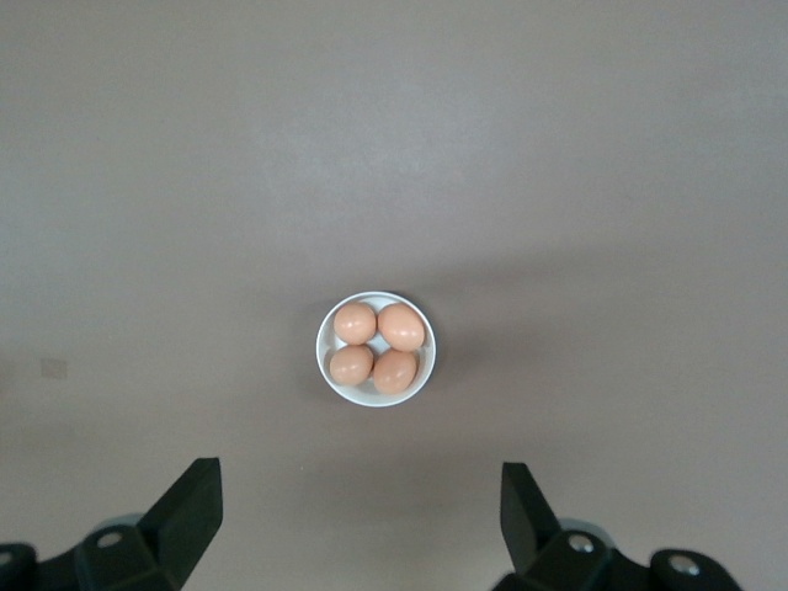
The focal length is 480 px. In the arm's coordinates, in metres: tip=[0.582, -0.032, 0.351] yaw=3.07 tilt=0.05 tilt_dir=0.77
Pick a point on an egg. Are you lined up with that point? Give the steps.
Egg: at (400, 326)
Going straight down, the gripper lands at: (393, 308)
Offset right in the picture ≈ 0.007 m
Offset up in the picture ≈ -0.017 m
Picture right, in the arm's axes = (cos(yaw), sin(yaw)) = (cos(3.07), sin(3.07)) = (-0.997, 0.072)
Picture up, in the arm's axes = (-sin(yaw), cos(yaw)) = (-0.072, -0.997)
Move = offset right * picture right + offset up * picture up = 0.007 * (-0.997, 0.072) + (-0.017) * (-0.072, -0.997) = (-0.006, 0.017) m
New position = tip + move = (0.582, -0.032) + (-0.006, 0.017) = (0.576, -0.015) m
Distance to move = sqrt((-0.006)^2 + 0.017^2) = 0.018 m
Lined up (within 0.02 m)? 0.018 < 0.02, so yes
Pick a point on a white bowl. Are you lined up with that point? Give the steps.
White bowl: at (362, 394)
Going straight down, the gripper lands at: (393, 308)
Offset right in the picture ≈ -0.033 m
Offset up in the picture ≈ -0.090 m
Picture right, in the arm's axes = (cos(yaw), sin(yaw)) = (cos(3.07), sin(3.07)) = (-0.997, 0.072)
Picture up, in the arm's axes = (-sin(yaw), cos(yaw)) = (-0.072, -0.997)
Move = offset right * picture right + offset up * picture up = -0.033 * (-0.997, 0.072) + (-0.090) * (-0.072, -0.997) = (0.039, 0.087) m
New position = tip + move = (0.582, -0.032) + (0.039, 0.087) = (0.621, 0.055) m
Distance to move = sqrt(0.039^2 + 0.087^2) = 0.095 m
Lined up (within 0.02 m)? 0.095 >= 0.02, so no
